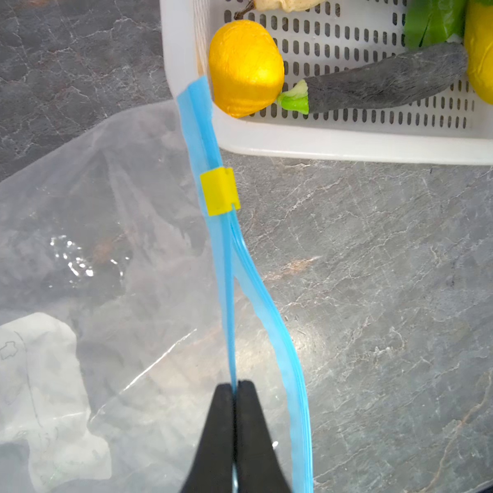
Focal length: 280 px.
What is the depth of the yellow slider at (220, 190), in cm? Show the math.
Physical size ≈ 1.1 cm
Edges: (204, 194), (236, 187)
Size in the image = √((236 − 204)² + (194 − 187)²) = 33 px
Distance from the camera = focal length × physical size / size in the image = 280 × 1.1 / 33 = 9.3 cm
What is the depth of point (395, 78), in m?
0.215
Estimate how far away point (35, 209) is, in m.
0.204
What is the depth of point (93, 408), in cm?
22.4
